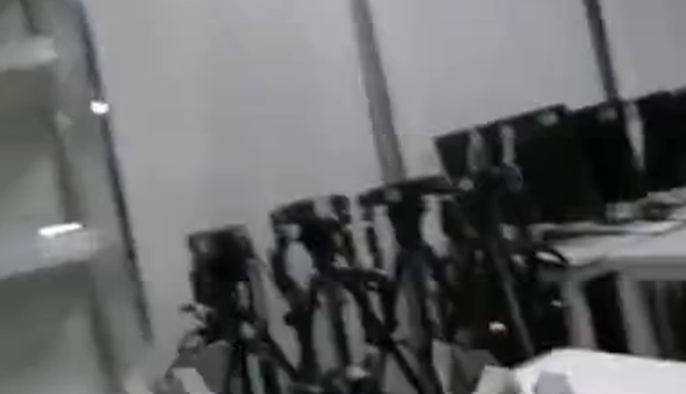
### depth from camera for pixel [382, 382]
I'd say 60.6 inches.

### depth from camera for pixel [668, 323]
I'd say 100.6 inches.

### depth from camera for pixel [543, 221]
I'd say 75.4 inches.

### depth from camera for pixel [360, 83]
I'd say 78.8 inches.

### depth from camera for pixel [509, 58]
I'd say 94.7 inches.

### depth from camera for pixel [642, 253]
I'd say 58.4 inches.

